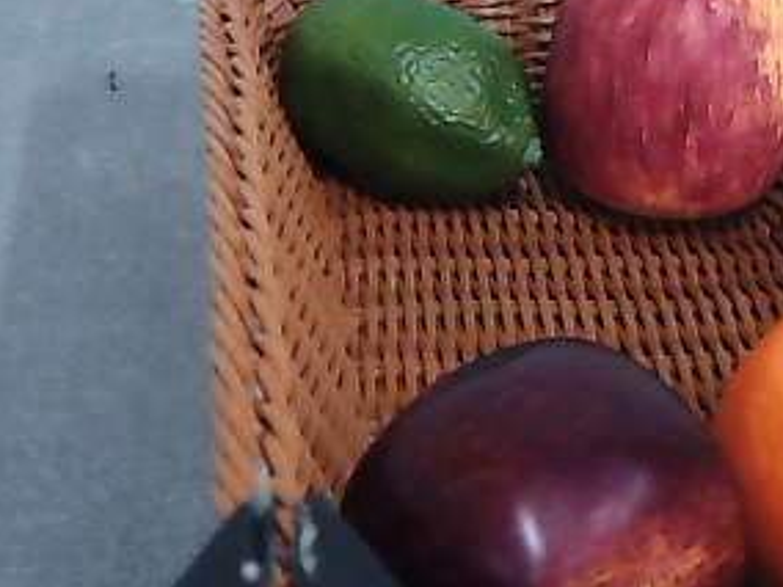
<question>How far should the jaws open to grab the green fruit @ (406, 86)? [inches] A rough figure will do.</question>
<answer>about 2 in</answer>
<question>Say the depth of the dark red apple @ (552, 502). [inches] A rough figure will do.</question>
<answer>about 8 in</answer>
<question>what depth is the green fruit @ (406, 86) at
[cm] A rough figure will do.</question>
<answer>about 35 cm</answer>
